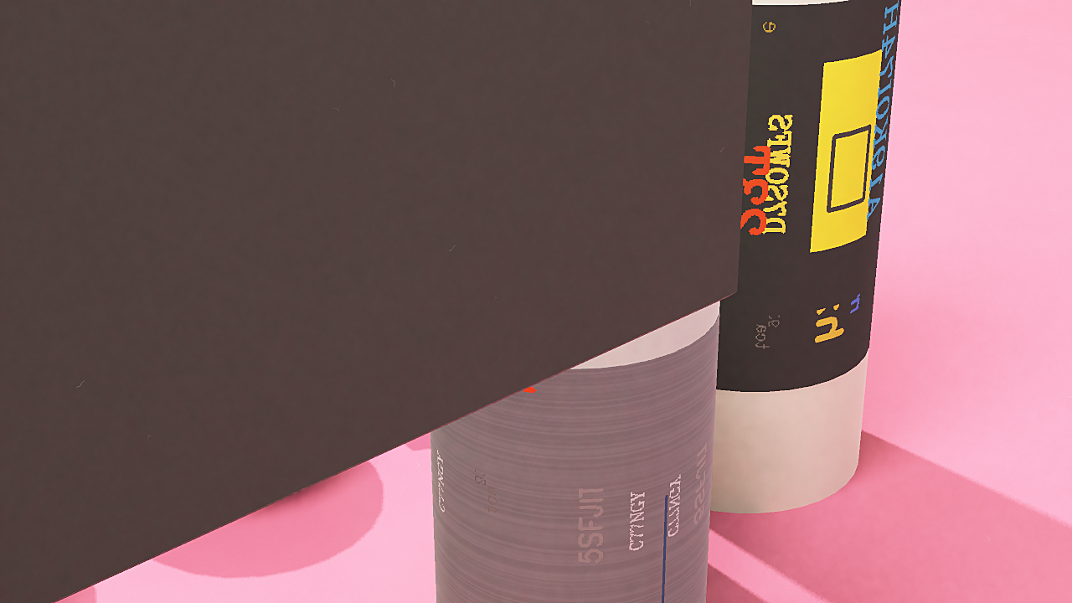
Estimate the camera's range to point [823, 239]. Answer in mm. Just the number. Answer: 437
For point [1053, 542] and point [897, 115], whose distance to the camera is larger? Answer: point [897, 115]
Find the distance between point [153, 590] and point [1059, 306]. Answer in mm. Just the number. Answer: 344
